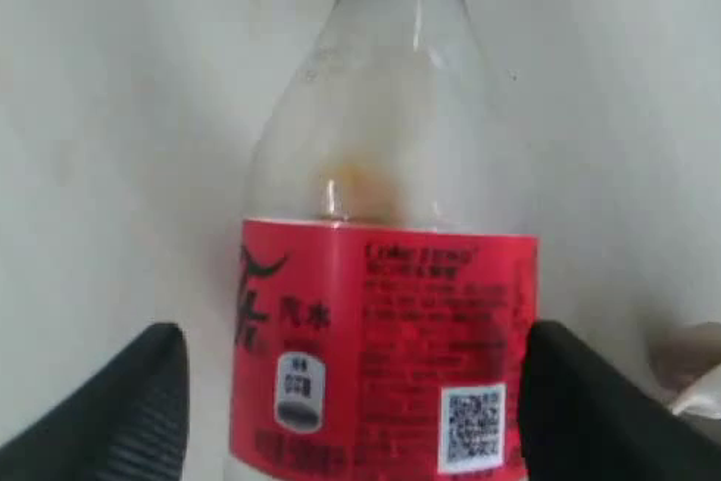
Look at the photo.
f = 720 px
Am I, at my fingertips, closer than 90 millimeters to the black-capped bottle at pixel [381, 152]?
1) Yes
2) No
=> 1
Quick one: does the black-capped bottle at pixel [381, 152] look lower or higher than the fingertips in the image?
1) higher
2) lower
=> 1
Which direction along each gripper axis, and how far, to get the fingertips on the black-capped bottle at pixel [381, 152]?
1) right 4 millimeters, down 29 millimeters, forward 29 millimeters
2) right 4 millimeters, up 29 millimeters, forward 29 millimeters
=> 2
